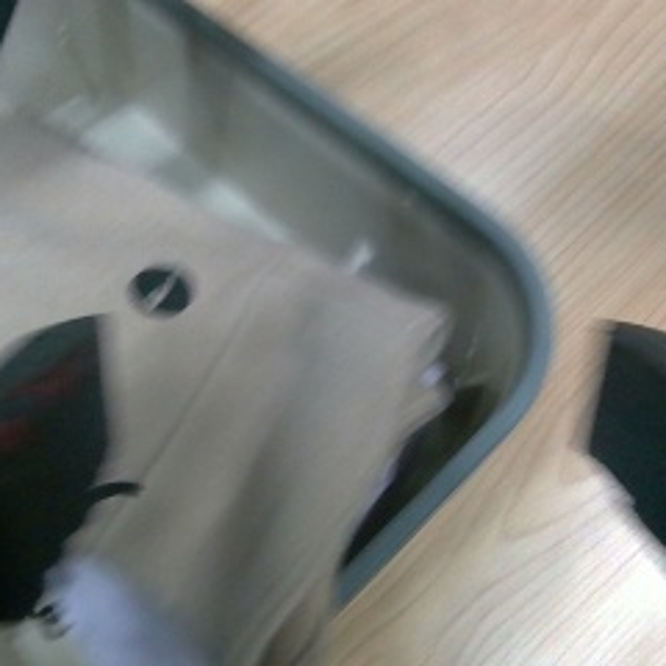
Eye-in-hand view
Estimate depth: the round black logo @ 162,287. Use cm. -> It's roughly 14.1 centimeters from the lens.
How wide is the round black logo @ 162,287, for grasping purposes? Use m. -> The round black logo @ 162,287: about 0.013 meters.
